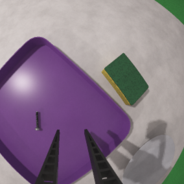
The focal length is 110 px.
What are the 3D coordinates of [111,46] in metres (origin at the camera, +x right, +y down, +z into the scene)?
(0.055, -0.115, 0.265)

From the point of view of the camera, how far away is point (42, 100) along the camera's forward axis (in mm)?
223

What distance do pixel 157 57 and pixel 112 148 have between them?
0.277 metres

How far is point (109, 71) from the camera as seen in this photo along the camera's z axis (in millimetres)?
223

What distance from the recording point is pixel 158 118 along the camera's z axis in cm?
26.9

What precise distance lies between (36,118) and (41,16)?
0.285 meters

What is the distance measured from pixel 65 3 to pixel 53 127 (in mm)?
359

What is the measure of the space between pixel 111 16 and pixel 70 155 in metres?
0.391

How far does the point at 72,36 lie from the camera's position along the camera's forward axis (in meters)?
0.251

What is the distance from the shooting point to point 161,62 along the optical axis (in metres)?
0.289

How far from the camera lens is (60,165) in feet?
0.704

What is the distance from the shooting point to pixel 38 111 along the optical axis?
219 millimetres

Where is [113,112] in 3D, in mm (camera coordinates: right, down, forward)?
(50, 46, 246)

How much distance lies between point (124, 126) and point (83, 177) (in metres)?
0.164

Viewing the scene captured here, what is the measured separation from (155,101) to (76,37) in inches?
10.61

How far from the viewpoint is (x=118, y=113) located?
9.73 inches

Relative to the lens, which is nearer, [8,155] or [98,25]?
[8,155]

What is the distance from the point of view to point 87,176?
0.225 meters

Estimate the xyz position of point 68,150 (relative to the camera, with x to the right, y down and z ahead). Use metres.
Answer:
(-0.045, 0.133, 0.222)
